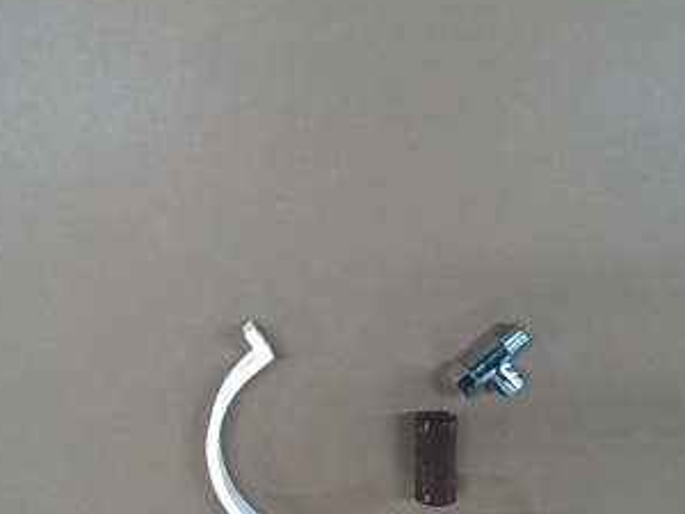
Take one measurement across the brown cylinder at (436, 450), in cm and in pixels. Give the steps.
True size ≈ 6.5 cm
Edges: (436, 412), (436, 506)
Apparent size = 506 - 412 = 94 px
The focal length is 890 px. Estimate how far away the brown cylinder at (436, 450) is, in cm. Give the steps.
Depth = focal length · true size / apparent size = 890 · 6.5 / 94 = 61.5 cm
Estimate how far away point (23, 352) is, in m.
0.620
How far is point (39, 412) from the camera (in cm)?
62.7
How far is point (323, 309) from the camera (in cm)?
61.5
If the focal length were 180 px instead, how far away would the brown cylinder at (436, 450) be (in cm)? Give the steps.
Depth = focal length · true size / apparent size = 180 · 6.5 / 94 = 12.4 cm
